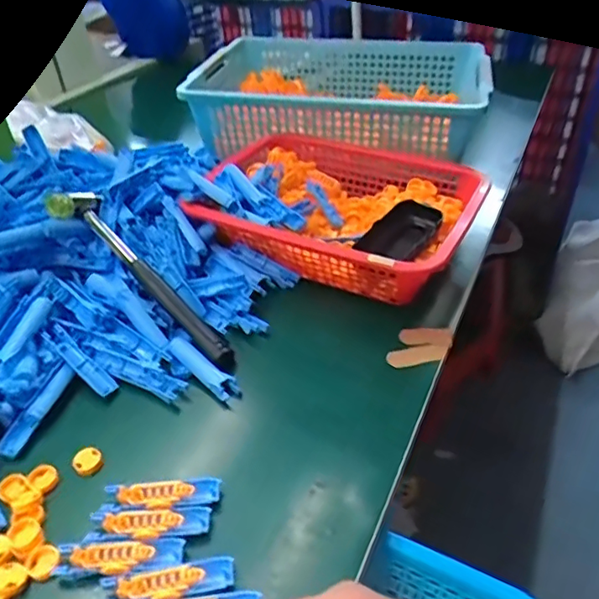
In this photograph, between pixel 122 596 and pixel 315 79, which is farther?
pixel 315 79

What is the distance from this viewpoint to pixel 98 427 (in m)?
0.441

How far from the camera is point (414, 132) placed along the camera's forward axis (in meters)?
0.613

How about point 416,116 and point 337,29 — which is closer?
point 416,116

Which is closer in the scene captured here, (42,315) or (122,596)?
(122,596)

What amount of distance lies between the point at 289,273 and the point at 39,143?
31.1 cm

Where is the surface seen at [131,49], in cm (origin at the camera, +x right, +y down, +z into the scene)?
(-38.4, -57.0, 124.9)

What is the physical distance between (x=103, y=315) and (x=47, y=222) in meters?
0.112

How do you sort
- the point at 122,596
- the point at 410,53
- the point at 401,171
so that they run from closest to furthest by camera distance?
the point at 122,596 → the point at 401,171 → the point at 410,53

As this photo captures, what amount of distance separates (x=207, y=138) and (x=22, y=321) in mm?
369

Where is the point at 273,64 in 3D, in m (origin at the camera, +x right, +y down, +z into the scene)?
(-0.039, -0.355, 0.825)

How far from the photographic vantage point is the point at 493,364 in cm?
151.1

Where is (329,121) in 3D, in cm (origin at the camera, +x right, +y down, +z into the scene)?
(3.5, -21.0, 64.4)

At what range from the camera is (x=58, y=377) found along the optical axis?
1.455 feet

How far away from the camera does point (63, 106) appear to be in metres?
1.084

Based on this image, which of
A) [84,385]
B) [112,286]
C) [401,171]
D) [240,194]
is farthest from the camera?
[401,171]

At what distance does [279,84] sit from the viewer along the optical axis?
0.808m

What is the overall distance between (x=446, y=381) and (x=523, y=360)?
24.8 cm

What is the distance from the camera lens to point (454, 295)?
567mm

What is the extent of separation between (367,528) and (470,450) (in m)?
1.115

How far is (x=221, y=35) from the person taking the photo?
5.217 feet

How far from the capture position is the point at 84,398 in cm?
44.3

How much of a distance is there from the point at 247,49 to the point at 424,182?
0.407 m
